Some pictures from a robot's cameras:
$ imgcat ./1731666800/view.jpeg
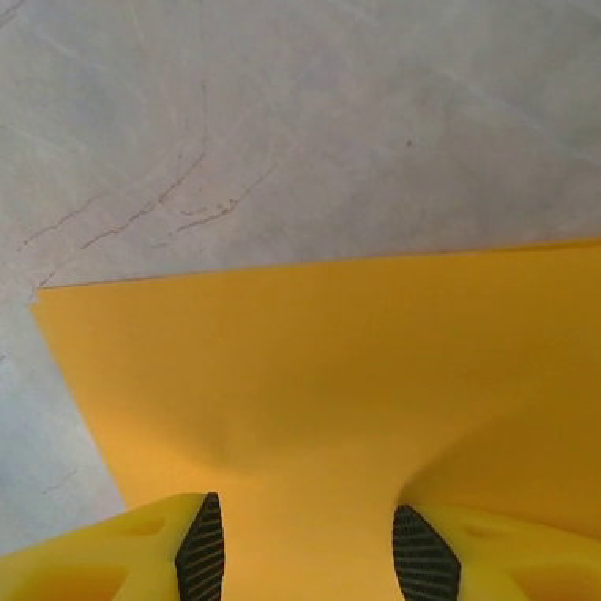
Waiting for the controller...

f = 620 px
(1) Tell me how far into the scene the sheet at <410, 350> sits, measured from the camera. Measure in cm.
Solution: 7.6 centimetres
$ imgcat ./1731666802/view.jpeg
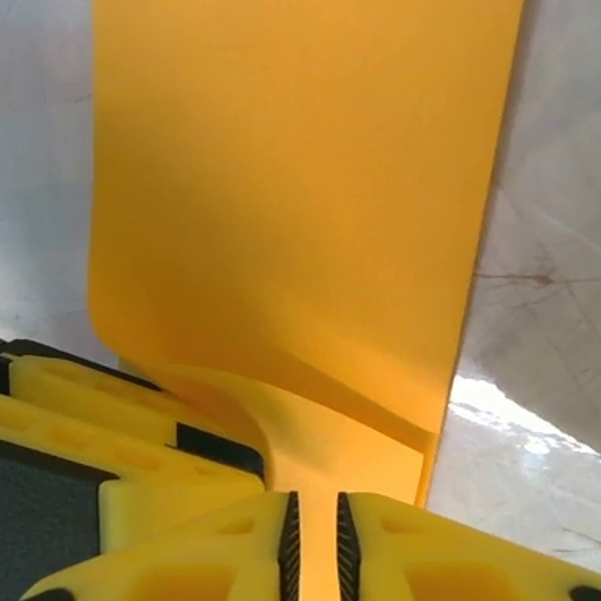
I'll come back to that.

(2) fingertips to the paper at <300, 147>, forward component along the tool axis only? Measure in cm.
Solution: 4.8 centimetres
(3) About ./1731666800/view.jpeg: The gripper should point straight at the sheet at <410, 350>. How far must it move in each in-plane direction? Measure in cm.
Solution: 1.1 centimetres to the right, 3.2 centimetres up
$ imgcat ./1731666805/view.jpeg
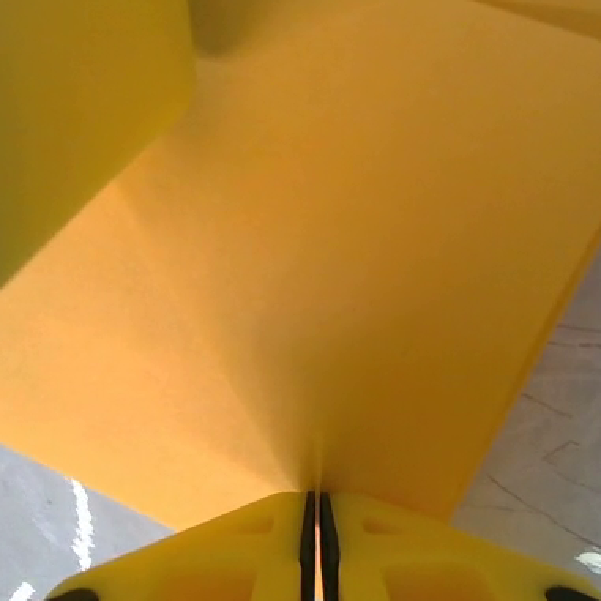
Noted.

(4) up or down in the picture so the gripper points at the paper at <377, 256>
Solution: up
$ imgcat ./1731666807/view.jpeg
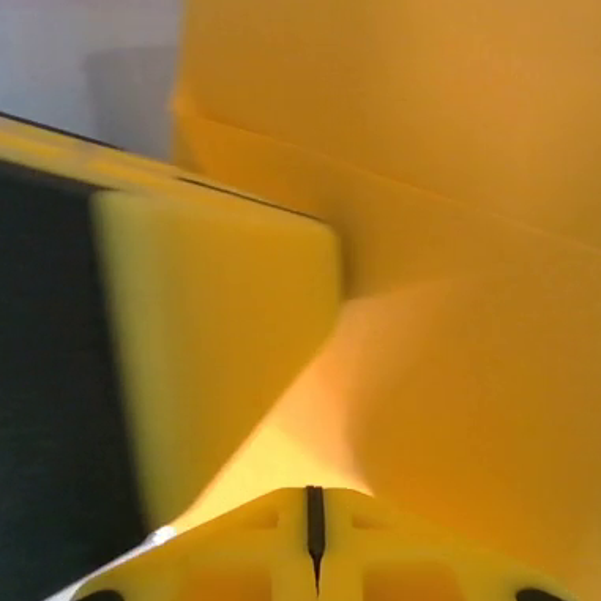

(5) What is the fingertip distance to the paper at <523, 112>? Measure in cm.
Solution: 6.4 centimetres
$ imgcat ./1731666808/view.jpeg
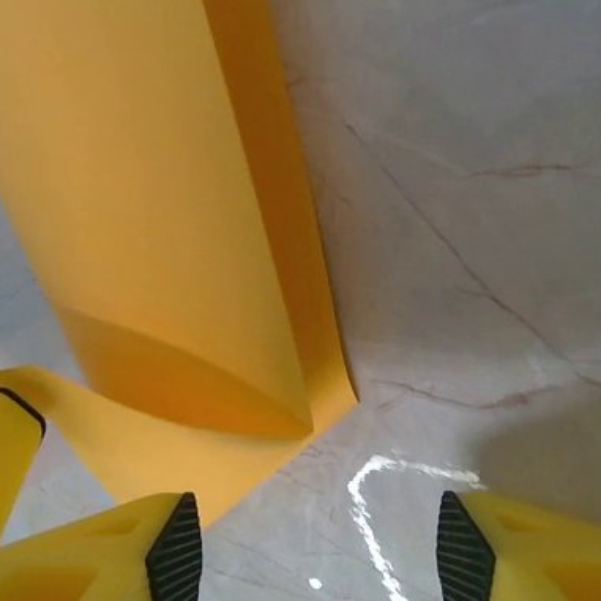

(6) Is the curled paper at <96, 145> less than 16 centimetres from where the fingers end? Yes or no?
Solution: yes
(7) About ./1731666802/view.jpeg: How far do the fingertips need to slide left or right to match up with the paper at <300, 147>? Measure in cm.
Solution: 0.3 centimetres to the left
